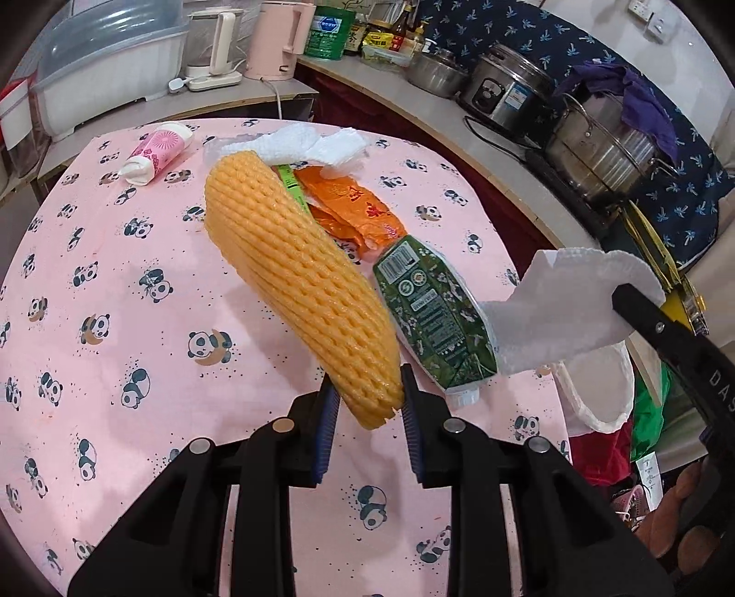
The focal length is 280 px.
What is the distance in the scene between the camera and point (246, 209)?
0.107 metres

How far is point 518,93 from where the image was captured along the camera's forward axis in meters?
0.541

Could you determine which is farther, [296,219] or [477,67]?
[477,67]

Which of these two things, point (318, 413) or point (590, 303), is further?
point (590, 303)

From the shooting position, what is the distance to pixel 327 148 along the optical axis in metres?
0.225

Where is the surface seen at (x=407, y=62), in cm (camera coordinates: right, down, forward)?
(12.5, -75.0, 66.3)

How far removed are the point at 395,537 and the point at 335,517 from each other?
4.7 centimetres

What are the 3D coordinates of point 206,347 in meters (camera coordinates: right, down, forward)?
(-0.118, 0.037, 0.181)

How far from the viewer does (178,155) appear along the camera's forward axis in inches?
11.05

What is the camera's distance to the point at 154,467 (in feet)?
0.406

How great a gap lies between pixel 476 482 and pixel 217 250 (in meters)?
0.252

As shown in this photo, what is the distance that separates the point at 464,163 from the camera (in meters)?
0.468

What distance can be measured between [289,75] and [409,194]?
590mm

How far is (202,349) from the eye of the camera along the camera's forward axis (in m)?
0.179

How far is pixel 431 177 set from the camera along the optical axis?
0.395 m

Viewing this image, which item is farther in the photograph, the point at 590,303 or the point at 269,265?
the point at 590,303

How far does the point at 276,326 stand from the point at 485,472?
0.184 meters
